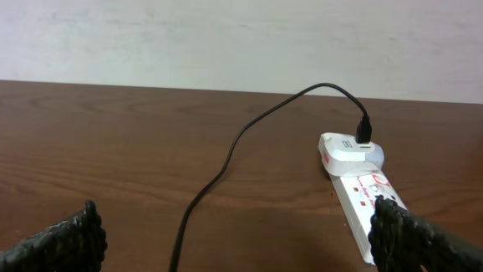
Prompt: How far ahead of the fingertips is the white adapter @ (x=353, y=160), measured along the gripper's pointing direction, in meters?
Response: About 0.206 meters.

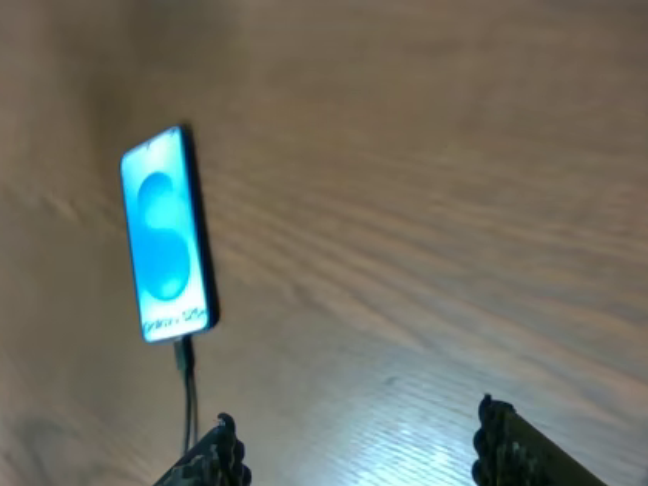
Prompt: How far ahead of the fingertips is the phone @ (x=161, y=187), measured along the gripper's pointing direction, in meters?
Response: About 0.305 meters.

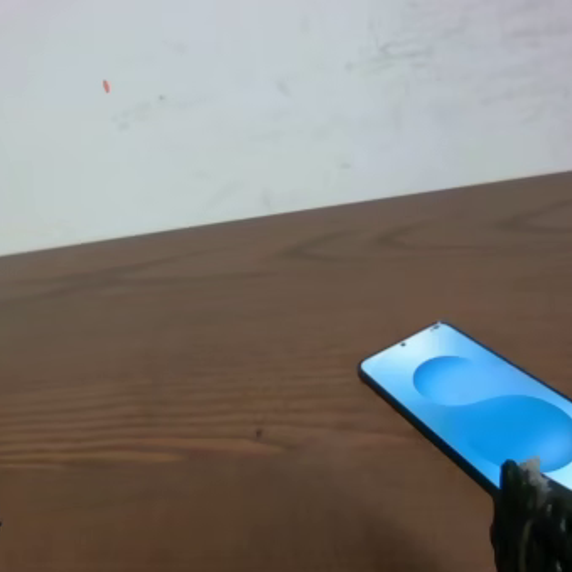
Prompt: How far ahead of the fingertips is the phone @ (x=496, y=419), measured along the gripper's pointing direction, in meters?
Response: About 0.168 meters.

